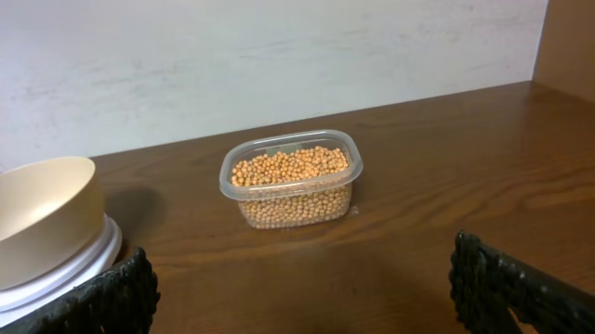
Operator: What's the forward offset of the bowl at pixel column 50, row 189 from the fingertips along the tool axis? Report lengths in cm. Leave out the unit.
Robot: 25.1
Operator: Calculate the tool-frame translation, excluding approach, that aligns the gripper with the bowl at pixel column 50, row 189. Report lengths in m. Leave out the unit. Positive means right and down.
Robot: (-0.305, 0.110)
